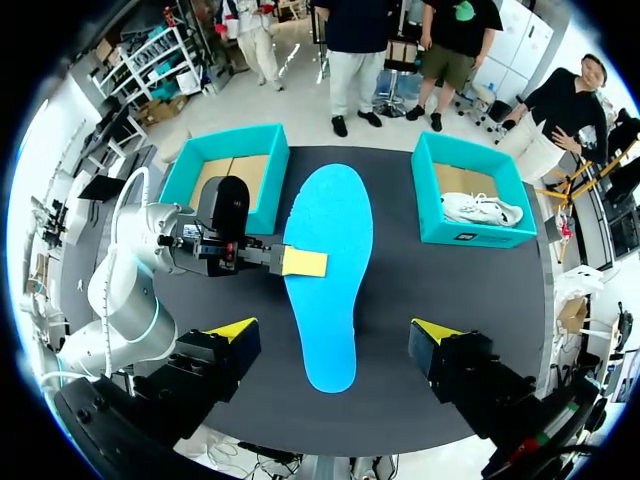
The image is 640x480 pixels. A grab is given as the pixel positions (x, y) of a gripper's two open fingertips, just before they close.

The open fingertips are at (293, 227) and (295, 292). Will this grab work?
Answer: Yes

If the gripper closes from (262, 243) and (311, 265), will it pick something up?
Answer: No

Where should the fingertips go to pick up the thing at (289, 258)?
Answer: [[297, 286], [299, 234]]

